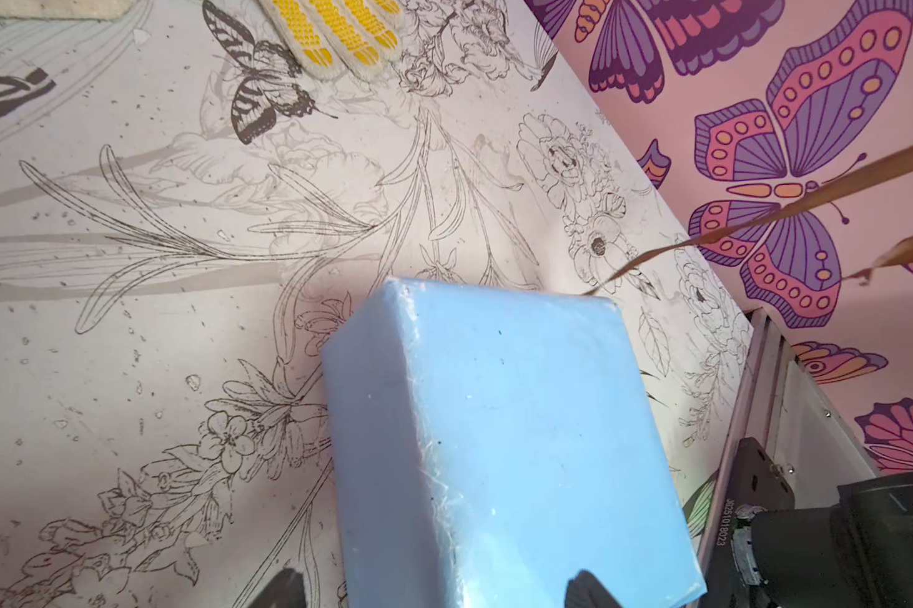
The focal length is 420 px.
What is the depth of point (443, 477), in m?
0.13
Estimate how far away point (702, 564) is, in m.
0.30
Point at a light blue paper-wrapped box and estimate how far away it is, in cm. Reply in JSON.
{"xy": [503, 463], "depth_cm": 14.5}
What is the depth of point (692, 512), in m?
0.32
